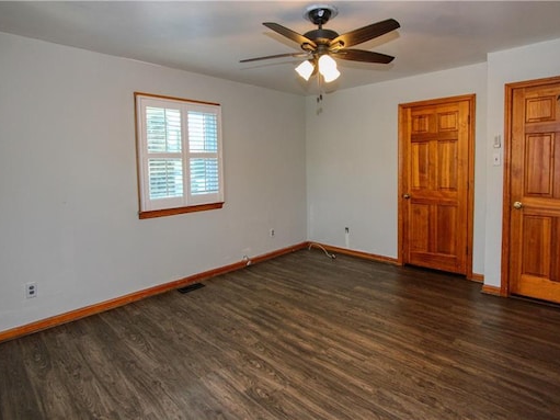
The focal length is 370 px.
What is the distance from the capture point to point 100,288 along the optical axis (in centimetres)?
365

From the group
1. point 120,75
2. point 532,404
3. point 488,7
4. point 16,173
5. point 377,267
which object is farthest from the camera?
point 377,267

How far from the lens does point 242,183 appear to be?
498 cm

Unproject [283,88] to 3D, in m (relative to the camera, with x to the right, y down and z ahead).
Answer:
(0.05, -1.71, 5.18)

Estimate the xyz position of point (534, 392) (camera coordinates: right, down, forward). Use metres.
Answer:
(1.57, 1.12, 2.26)

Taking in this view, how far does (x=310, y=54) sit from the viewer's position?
2.63 m

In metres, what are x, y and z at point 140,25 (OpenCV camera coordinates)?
(-1.06, -1.40, 2.82)

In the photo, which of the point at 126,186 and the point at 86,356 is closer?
the point at 86,356

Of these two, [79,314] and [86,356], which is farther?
[79,314]

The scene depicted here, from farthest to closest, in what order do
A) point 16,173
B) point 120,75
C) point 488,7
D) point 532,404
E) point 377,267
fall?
1. point 377,267
2. point 120,75
3. point 16,173
4. point 488,7
5. point 532,404

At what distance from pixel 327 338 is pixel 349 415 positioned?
91cm

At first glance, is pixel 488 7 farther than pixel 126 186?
No

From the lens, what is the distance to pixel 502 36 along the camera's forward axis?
3183mm

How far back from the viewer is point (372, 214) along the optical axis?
206 inches

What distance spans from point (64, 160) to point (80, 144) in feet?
0.70

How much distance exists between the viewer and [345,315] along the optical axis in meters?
3.44

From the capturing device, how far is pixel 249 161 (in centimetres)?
504

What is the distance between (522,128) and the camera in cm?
356

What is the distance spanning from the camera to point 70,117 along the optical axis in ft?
11.0

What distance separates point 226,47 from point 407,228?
317 cm

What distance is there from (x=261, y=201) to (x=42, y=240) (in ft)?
9.03

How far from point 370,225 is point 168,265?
9.20ft

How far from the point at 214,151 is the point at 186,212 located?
82 cm
